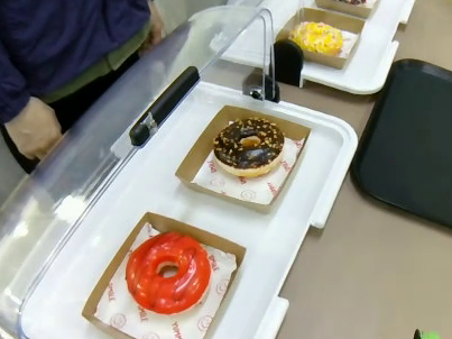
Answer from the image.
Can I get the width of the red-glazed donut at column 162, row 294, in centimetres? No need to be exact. Just about 9 cm.
